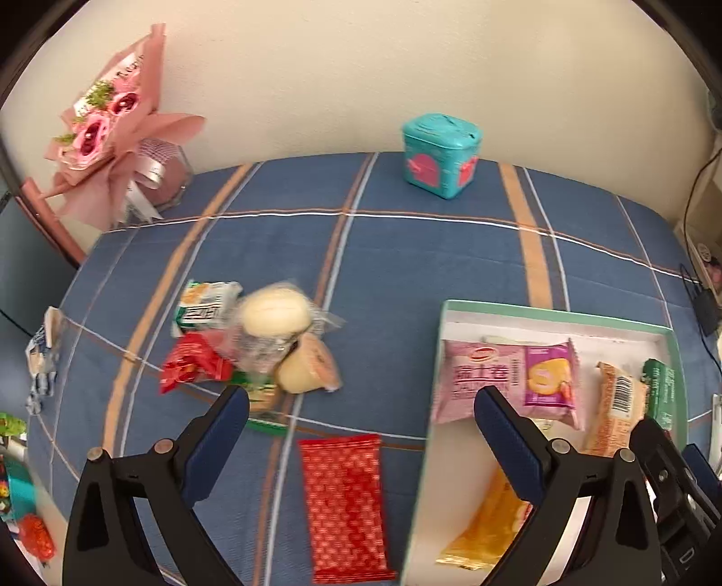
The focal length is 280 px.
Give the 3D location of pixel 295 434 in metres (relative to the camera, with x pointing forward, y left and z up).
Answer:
(0.196, 0.050, -0.096)

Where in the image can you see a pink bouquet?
(113, 122)

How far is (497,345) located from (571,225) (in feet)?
0.806

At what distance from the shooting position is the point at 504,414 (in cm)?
8.3

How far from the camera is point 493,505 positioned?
0.126 m

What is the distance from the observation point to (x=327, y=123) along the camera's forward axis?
0.380 metres

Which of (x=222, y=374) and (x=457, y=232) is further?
(x=457, y=232)

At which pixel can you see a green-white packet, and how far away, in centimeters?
(205, 307), 23.8 centimeters

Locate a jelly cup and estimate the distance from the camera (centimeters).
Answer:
(312, 372), 18.3 centimeters

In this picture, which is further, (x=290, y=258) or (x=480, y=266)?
(x=290, y=258)

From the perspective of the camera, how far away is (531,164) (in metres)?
0.347

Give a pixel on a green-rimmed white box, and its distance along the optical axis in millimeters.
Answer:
(555, 313), 189 millimeters

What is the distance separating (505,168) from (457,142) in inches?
6.04

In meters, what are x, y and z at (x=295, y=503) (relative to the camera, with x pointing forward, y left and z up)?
(0.168, 0.049, -0.145)

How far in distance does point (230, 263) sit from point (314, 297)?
0.398 ft

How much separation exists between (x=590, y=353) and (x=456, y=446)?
15.7cm

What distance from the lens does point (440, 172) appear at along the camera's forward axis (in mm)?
278

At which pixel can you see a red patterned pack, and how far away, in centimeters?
(345, 501), 15.9 centimeters

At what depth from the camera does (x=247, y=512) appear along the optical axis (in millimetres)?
164

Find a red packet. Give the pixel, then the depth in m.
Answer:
(192, 365), 0.199 m

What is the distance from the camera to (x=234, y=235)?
316 mm

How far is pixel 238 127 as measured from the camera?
392 millimetres

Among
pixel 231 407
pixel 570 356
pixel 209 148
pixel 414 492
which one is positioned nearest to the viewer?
pixel 231 407
